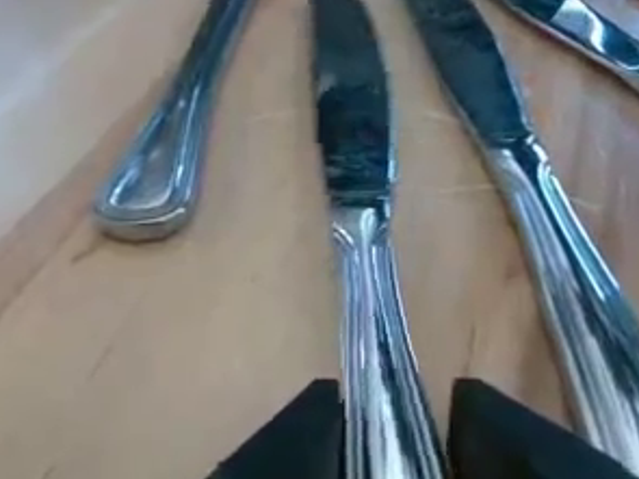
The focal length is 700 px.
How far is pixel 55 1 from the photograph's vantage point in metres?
0.195

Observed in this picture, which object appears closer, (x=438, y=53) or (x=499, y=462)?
(x=499, y=462)

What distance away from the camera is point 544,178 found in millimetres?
131

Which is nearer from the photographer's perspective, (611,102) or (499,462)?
(499,462)

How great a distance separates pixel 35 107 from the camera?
0.523ft

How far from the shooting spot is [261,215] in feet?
0.430

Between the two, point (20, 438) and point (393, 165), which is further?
point (393, 165)

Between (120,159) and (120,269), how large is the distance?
30 mm

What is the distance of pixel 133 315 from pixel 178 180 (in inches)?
1.16

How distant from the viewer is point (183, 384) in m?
0.106

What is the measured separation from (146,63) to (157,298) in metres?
0.075

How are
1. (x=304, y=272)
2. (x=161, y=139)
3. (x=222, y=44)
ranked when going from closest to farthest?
(x=304, y=272) → (x=161, y=139) → (x=222, y=44)

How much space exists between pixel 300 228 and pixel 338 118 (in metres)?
0.029

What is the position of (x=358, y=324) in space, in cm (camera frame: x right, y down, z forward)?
(0.6, 1.3, 10.9)

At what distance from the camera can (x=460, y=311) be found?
115mm

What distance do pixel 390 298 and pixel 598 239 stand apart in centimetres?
4.0

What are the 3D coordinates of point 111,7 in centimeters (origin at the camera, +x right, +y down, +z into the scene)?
(-5.5, -6.1, 19.1)

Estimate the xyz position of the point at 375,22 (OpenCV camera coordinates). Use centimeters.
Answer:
(1.4, -5.4, 18.0)

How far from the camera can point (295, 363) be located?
108 mm

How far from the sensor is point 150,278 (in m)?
0.120

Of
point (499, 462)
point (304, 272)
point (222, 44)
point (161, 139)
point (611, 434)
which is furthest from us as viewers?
point (222, 44)

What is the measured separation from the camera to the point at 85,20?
0.187 metres

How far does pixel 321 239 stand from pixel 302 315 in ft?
0.056
